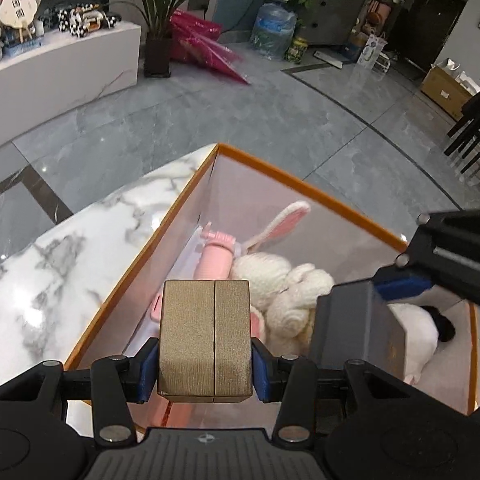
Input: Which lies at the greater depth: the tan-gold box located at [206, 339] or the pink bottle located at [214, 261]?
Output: The pink bottle.
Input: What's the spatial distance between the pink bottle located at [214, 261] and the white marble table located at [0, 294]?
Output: Approx. 20.4 cm.
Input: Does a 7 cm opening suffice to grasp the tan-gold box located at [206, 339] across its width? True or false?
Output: True.
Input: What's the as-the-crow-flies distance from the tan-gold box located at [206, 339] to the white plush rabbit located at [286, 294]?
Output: Approx. 12.0 cm.
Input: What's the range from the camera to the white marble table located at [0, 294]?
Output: Approx. 23.9 cm.
